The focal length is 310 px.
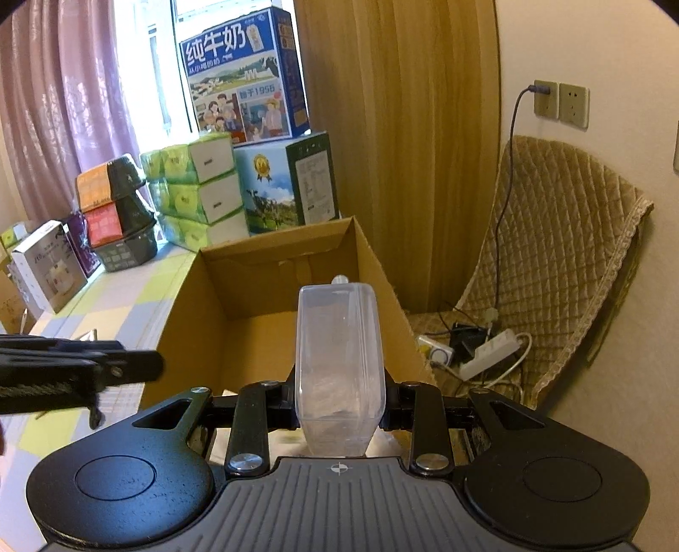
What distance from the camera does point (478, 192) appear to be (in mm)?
797

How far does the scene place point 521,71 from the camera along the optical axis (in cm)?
52.0

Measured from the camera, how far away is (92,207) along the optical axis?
1.766 ft

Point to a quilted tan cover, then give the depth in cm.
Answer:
[560,255], 50.7 cm

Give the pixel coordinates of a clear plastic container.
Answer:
(340, 353)

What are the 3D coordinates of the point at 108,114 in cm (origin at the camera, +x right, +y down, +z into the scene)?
(-115.3, -89.5, 108.0)

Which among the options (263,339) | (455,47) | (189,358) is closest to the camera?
(189,358)

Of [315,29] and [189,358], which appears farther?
[315,29]

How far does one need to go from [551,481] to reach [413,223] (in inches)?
32.70

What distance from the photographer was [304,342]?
10.1 centimetres

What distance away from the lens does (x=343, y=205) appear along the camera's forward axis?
30.33 inches

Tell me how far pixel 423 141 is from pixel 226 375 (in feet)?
2.194

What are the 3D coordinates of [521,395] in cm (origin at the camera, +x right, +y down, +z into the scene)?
(42.2, 23.4, 62.2)

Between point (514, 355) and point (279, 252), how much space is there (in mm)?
557

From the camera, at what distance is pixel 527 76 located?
0.508 meters

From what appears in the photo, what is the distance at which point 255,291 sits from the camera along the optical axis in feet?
1.430

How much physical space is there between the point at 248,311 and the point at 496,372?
1.838 ft

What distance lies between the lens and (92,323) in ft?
1.646

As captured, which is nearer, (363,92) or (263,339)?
(263,339)

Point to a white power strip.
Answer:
[488, 353]

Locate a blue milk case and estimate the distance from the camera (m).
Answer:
[246,81], 0.486 m
